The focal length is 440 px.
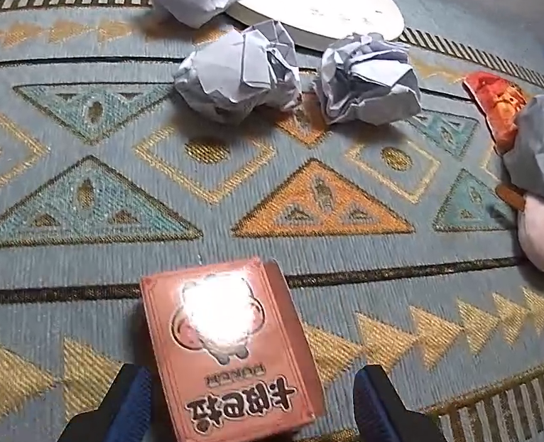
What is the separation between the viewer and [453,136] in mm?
254

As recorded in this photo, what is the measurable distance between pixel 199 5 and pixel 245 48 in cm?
6.4

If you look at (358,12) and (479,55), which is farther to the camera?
(479,55)

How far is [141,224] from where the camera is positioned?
0.510 ft

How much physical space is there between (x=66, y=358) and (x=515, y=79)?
1.377 feet

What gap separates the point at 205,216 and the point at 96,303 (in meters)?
0.05

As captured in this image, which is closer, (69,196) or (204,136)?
(69,196)

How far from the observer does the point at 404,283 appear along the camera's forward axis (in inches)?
6.96

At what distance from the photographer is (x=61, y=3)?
221mm

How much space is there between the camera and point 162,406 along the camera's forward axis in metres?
0.12

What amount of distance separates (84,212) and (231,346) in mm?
77

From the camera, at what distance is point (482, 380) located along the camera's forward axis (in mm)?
162

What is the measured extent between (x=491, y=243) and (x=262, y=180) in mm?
126

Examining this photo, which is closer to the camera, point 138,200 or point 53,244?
point 53,244

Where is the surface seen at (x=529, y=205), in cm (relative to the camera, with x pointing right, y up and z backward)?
(13.9, 1.1, -20.7)

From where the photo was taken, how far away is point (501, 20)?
1.416ft

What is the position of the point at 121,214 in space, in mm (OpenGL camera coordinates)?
(-56, 3, -155)

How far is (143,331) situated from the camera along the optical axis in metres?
0.13

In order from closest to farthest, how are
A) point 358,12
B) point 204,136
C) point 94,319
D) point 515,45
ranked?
point 94,319, point 204,136, point 358,12, point 515,45

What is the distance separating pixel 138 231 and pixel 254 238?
0.145 ft

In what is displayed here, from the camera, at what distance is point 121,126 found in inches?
7.05

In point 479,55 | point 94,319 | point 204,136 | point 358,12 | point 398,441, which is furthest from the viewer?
point 479,55

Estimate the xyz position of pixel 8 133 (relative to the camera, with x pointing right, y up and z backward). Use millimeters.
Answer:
(-111, 40, -160)
